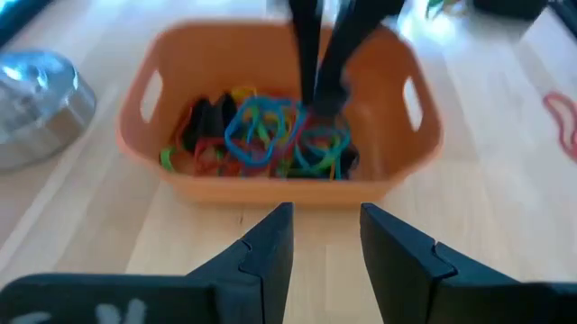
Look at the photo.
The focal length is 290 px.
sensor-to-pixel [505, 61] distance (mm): 349
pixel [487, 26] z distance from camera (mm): 393
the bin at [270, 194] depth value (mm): 205
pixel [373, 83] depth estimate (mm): 278
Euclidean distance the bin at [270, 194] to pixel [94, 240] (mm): 135
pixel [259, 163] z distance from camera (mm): 224
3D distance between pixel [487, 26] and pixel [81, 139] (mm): 504
